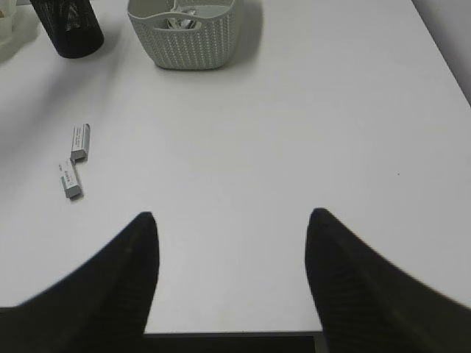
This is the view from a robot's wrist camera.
Tell me which way, left or right, the TCP should go for the basket located at [204, 47]. Answer in JSON.
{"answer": "left"}

Which way is the eraser located at [81, 140] from the fingertips, left or right, and how far in inches? Round it. Answer in JSON. Count right as positive.
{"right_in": -7}

What forward advance puts the fingertips level with the eraser located at [81, 140] in inches? Round it. Answer in JSON.
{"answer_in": 13}

If the end effector travels 10 in straight along where it's pointed, does it stop short of the basket located at [204, 47]? Answer in JSON.
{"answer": true}

